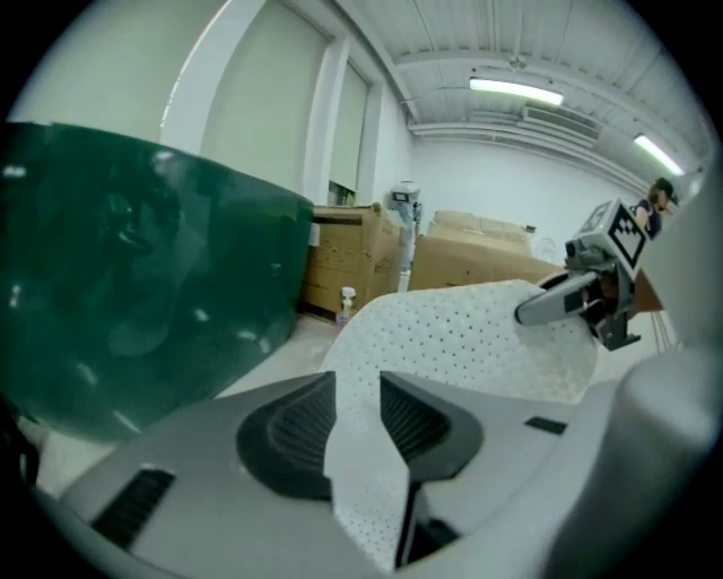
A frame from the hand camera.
Range to the spot at pixel (282, 364) in centimetres?
Approximately 49.6 centimeters.
Range to the spot at pixel (296, 276) in centimetres?
Approximately 55.4 centimeters.
Range to the spot at pixel (311, 138) in centimetres?
Approximately 106.1 centimeters.
Range to the spot at pixel (324, 166) in centimetres?
Approximately 112.6 centimeters.
Range to the spot at pixel (252, 198) in centimetres?
Approximately 28.5 centimeters.
Range to the spot at pixel (453, 140) in centimetres?
Approximately 227.3 centimeters.
